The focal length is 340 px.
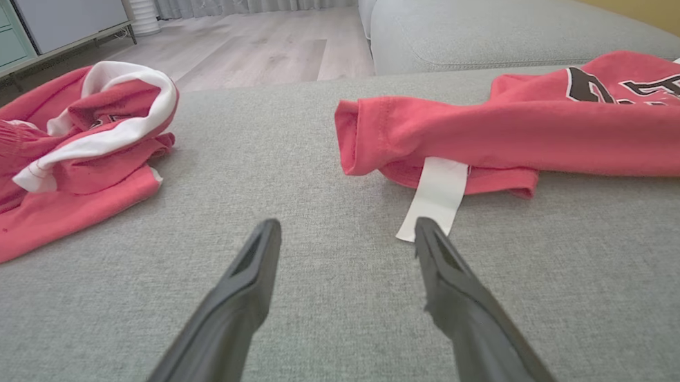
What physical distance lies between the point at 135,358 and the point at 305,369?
0.249ft

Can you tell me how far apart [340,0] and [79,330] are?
3.755m

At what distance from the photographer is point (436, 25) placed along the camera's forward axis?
726 mm

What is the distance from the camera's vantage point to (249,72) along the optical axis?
1755 millimetres

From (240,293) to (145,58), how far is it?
2.603 m

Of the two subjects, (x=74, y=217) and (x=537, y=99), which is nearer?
(x=74, y=217)

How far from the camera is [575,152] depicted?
0.188 meters

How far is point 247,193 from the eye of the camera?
0.731 ft

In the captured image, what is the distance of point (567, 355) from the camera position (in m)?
0.130

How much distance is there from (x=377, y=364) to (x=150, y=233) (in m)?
0.151

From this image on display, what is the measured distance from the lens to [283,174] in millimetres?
235

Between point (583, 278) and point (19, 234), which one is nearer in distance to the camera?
point (583, 278)

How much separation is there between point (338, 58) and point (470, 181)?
1.828m

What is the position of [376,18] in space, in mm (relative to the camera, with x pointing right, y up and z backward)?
(140, 652, -1286)

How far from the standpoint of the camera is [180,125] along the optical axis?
1.068 feet

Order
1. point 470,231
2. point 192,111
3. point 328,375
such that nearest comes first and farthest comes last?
point 328,375
point 470,231
point 192,111

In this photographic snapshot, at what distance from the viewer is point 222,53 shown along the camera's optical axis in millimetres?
2138

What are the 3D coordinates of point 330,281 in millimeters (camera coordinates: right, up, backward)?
(-4, -45, -165)

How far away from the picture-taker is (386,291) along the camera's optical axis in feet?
0.518

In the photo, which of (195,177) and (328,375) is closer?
(328,375)

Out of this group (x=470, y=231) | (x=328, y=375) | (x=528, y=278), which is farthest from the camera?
(x=470, y=231)

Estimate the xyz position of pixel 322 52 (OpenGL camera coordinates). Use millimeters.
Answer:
(-101, 807, -1989)

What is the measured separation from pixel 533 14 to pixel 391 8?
0.514 metres
